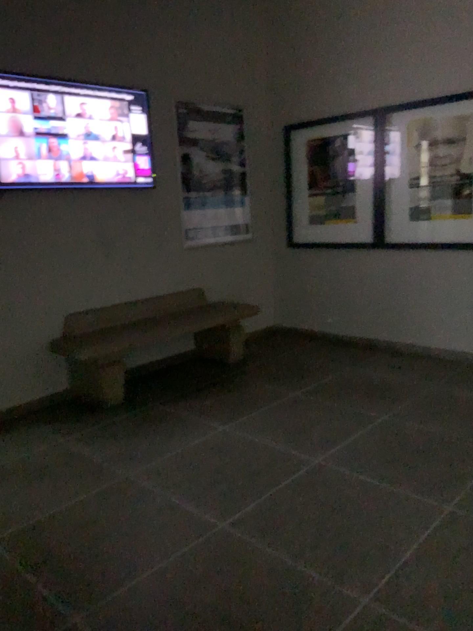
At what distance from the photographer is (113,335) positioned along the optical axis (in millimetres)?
3736

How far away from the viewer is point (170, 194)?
4.41 m

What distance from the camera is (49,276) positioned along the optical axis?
12.1ft

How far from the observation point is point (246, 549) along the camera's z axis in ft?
6.74

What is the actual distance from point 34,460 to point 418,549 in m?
1.99

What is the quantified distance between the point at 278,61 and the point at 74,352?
3.17 metres

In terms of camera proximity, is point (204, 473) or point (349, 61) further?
point (349, 61)

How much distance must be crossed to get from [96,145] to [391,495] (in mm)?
2997

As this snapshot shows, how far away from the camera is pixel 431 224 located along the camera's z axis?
4156 millimetres

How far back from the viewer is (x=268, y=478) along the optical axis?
2568 millimetres

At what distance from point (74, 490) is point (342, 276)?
3085mm

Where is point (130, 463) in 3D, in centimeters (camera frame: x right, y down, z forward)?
(-55, 82, 280)

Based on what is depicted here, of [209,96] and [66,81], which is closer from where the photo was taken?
[66,81]

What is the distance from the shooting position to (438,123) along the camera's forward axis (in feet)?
13.0

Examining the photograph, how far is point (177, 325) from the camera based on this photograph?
400 cm

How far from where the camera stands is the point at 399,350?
4496mm

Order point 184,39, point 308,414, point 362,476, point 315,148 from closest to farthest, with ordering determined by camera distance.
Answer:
point 362,476 < point 308,414 < point 184,39 < point 315,148

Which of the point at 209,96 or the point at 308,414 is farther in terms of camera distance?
the point at 209,96

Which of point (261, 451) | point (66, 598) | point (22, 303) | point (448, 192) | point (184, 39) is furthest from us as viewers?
point (184, 39)

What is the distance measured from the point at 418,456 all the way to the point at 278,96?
3.47 m

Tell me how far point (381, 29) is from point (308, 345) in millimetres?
2650

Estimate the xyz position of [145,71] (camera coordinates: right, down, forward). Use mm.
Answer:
(-697, -1834, 4098)

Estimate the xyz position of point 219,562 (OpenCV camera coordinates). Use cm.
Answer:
(-6, 95, 199)
